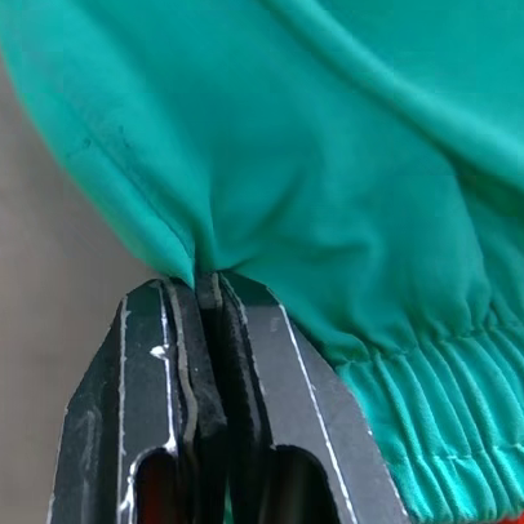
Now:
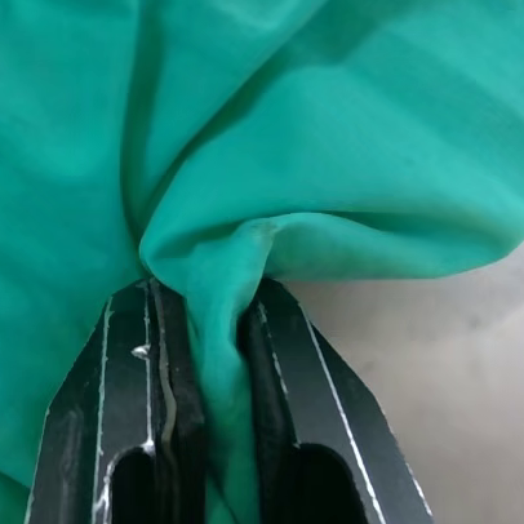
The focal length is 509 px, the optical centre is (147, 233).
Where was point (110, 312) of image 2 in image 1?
on the gripper
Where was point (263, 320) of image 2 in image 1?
on the gripper
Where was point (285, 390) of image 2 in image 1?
on the gripper
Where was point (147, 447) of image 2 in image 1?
moved
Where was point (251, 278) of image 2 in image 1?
moved
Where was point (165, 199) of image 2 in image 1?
moved
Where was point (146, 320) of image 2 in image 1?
on the gripper
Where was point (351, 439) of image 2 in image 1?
on the gripper
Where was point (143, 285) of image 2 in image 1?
on the gripper
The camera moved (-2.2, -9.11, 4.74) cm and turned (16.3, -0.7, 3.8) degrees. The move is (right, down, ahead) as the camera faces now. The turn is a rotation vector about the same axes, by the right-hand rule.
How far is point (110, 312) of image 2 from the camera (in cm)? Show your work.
Match in image 1: it moves with the camera, so can't triangulate
Depth by eye ≈ 7.6 cm
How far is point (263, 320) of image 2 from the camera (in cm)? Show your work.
Match in image 1: it moves with the camera, so can't triangulate
Depth by eye ≈ 7.0 cm
